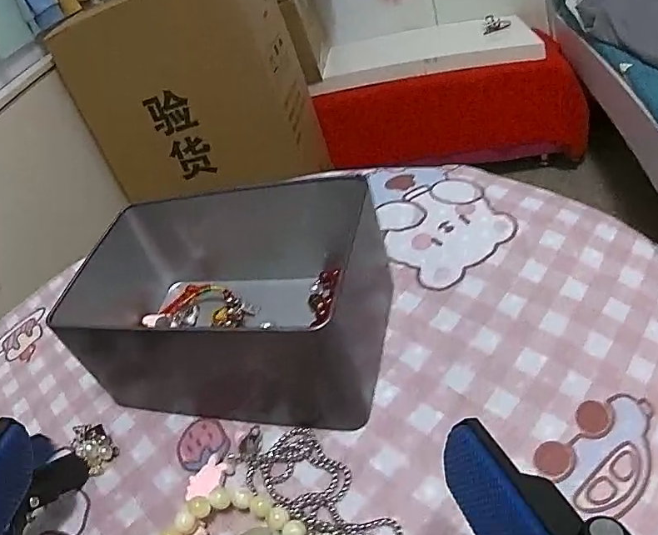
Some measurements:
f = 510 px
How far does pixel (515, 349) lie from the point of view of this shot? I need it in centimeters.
Pixel (515, 349) sits about 22.4 centimeters away.
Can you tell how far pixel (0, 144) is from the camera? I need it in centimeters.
About 83.3 centimeters.
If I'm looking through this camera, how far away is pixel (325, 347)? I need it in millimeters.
I'd say 180 millimeters.
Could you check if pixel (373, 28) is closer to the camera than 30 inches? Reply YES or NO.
NO.
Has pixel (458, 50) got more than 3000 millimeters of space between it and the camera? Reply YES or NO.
NO.
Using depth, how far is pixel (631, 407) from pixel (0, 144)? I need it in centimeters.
That's roughly 104.3 centimeters.
